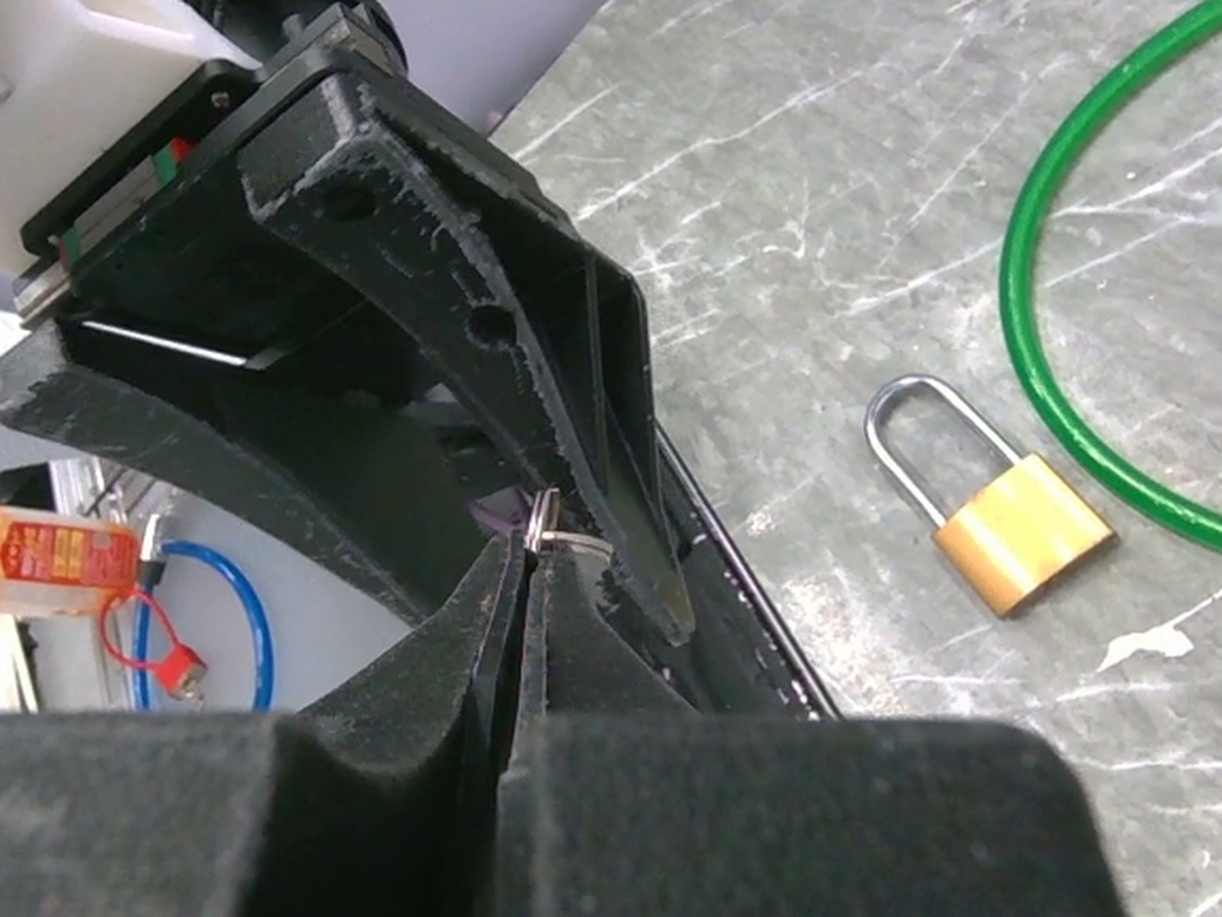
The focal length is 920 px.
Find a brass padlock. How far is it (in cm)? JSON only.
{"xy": [1028, 526], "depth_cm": 37.4}
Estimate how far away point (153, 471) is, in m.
0.167
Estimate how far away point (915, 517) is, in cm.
42.0
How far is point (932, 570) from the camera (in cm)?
41.0
